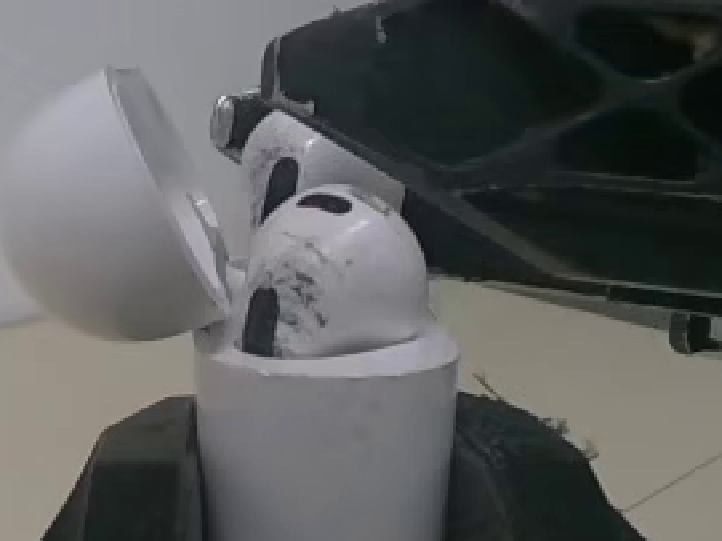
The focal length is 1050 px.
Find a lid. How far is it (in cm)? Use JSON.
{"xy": [102, 209], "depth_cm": 7.6}
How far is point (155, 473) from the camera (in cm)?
7.7
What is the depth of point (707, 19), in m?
0.071
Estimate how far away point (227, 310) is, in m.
0.080
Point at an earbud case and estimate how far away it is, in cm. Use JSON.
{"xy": [323, 531], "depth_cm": 7.7}
